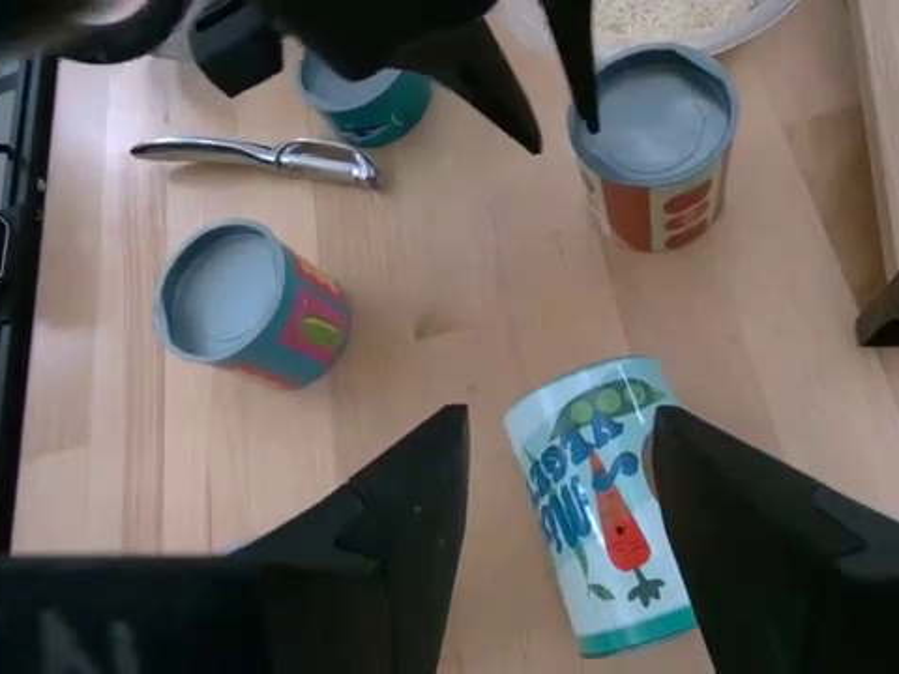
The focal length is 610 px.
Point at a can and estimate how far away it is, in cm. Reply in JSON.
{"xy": [656, 143], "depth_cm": 22.5}
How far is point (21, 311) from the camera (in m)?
0.35
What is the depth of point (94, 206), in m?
0.36
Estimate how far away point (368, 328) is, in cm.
29.5
